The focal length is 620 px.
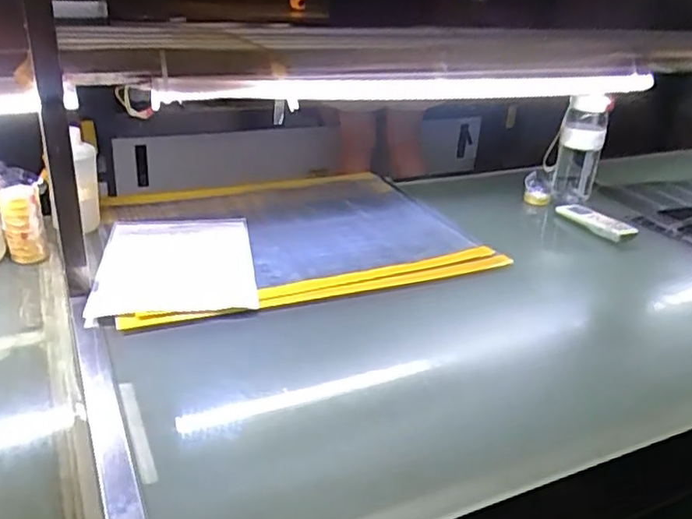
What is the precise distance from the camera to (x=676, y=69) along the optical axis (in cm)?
116.1

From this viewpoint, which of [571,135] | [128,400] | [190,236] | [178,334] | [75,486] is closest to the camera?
[75,486]

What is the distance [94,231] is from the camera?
950mm

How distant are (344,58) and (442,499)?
562mm

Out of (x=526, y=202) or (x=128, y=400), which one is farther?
(x=526, y=202)

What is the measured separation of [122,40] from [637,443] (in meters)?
0.77

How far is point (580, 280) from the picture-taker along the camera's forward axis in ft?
3.61

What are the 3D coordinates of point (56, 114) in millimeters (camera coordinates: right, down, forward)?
(-342, -171, 725)

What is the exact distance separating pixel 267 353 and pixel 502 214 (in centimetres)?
61.1

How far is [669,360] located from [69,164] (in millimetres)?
795

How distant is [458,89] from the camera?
964mm

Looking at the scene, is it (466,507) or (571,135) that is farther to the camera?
(571,135)

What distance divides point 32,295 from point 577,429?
718 mm

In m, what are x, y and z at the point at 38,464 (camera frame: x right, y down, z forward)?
(-0.285, 0.190, 0.573)

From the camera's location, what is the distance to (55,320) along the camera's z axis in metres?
0.75

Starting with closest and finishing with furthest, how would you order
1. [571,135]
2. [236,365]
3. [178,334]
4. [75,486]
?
[75,486] < [178,334] < [236,365] < [571,135]

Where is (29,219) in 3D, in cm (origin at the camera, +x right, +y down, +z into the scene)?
(-42.6, -5.4, 82.9)

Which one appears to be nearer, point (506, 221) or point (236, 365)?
point (236, 365)

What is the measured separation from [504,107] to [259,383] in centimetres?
184.5

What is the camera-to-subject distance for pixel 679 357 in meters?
0.81

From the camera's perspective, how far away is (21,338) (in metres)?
0.72

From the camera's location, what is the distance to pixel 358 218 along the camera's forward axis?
1.10 metres

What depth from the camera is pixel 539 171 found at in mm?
1318
